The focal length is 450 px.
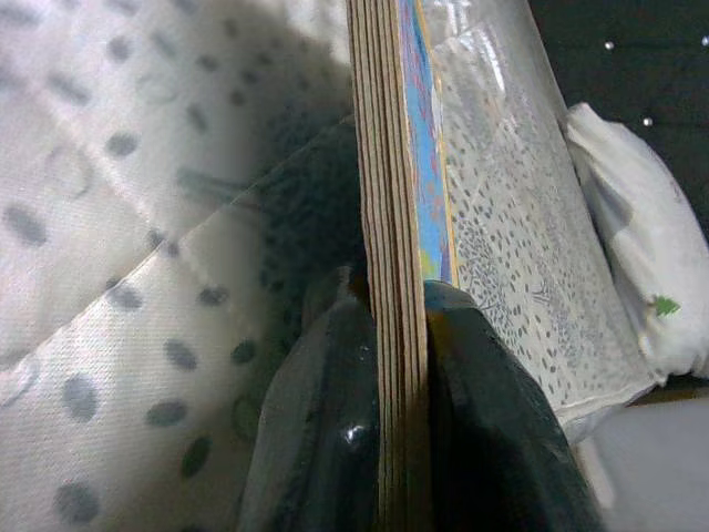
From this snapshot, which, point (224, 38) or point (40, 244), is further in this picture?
point (224, 38)

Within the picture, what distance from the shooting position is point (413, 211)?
75 mm

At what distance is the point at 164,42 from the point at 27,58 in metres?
0.036

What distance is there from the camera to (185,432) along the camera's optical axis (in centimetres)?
8.8

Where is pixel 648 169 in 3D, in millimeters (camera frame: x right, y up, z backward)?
(568, 182, -870)

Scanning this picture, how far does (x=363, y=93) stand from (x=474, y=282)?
6.77 inches

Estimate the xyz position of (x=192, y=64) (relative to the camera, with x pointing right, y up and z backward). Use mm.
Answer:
(-44, 53, -121)

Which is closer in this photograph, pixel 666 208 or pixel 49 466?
pixel 49 466

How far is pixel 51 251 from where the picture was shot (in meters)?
0.082

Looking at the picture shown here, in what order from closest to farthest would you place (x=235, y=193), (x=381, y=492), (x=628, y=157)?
(x=381, y=492)
(x=235, y=193)
(x=628, y=157)

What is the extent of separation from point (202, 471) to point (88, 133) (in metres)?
0.072

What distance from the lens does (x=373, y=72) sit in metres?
0.084

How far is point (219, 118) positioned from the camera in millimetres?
121

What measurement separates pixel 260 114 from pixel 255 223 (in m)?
0.038

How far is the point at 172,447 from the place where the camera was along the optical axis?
0.085m

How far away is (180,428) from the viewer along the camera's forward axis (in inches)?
3.44

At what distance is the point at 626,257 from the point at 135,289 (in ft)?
2.926

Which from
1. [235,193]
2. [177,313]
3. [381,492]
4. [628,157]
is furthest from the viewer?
[628,157]

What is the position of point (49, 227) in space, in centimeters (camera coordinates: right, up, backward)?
(-5.7, 0.6, -8.3)

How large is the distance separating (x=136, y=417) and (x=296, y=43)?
13.7cm

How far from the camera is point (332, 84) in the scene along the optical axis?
0.566ft

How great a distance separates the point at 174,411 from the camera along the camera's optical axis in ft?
0.288

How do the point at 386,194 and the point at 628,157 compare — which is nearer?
the point at 386,194
